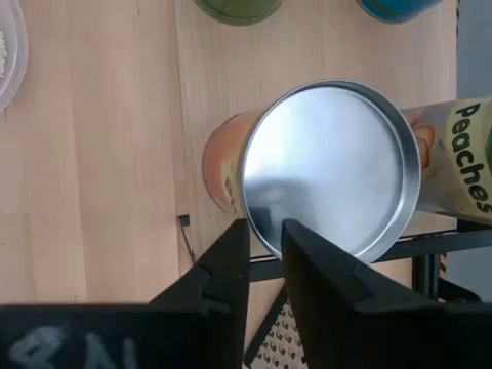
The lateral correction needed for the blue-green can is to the right.
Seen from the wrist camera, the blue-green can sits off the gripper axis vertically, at 3.3 inches up.
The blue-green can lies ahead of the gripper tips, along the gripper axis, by 5.5 inches.
